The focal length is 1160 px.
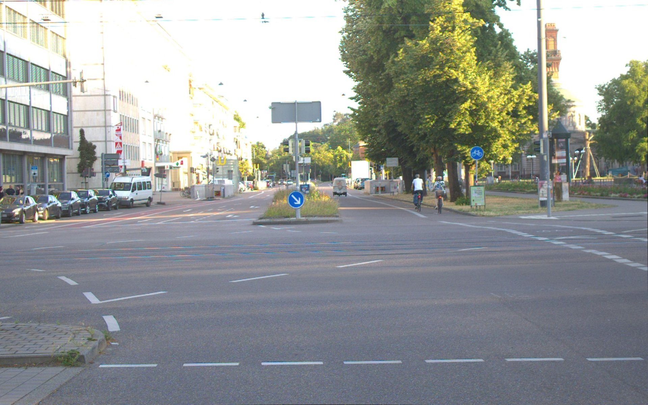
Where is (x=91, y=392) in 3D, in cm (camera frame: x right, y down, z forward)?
(-174, 146, 874)

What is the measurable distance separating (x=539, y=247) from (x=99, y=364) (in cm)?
1471

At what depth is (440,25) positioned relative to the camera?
222 feet

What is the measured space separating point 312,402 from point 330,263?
12.1 meters

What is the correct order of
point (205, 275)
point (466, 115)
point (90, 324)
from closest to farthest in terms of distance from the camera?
point (90, 324)
point (205, 275)
point (466, 115)

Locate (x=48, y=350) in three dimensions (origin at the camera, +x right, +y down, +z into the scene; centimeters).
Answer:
(-241, 134, 1020)

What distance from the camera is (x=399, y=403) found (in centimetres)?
817

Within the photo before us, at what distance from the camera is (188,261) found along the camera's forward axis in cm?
2187

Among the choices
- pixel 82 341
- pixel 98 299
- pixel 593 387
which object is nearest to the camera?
pixel 593 387

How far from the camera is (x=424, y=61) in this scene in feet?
197

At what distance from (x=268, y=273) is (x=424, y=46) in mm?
43836

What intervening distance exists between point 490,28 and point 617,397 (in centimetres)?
6131

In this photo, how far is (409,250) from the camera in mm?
23776

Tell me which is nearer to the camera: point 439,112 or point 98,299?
point 98,299

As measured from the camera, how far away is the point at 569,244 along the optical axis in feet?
78.9

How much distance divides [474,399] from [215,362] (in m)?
2.77

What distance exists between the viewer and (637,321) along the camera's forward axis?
12857 mm

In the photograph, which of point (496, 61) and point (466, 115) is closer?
point (466, 115)

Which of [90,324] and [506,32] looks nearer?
[90,324]

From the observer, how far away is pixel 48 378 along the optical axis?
9.33 meters

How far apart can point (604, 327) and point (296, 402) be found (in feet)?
17.0

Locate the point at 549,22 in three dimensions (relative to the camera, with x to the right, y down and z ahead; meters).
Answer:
(10.34, -7.93, 52.44)

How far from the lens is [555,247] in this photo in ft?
75.7
